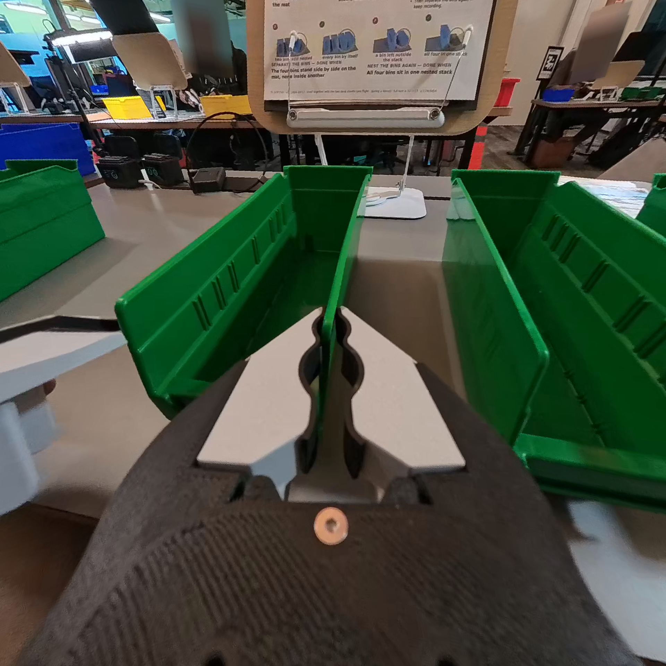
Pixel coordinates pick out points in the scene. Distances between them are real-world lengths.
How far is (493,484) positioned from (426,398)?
0.026 meters

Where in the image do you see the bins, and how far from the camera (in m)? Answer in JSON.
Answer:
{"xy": [230, 299], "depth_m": 0.215}

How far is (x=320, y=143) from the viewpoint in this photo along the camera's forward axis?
451 millimetres

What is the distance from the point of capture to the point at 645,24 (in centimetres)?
442.3

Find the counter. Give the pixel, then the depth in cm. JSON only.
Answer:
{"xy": [392, 277], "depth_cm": 33.5}

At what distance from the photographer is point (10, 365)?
96mm

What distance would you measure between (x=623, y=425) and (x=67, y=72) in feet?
8.560

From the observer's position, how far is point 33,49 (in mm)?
4379

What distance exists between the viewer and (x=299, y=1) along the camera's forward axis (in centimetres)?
35.9

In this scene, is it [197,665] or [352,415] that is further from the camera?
[352,415]

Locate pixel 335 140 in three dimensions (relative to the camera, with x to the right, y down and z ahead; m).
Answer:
(0.016, -1.354, 1.967)

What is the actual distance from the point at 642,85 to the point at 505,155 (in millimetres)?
1392

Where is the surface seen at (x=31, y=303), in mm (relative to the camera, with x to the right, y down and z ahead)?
(-332, -33, 308)

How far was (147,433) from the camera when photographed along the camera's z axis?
0.192 m

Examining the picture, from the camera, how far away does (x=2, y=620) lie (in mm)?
133

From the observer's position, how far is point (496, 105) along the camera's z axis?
4.546 feet

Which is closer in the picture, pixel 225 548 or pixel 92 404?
pixel 225 548

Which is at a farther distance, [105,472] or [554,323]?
[554,323]

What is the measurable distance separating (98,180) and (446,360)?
0.895 meters
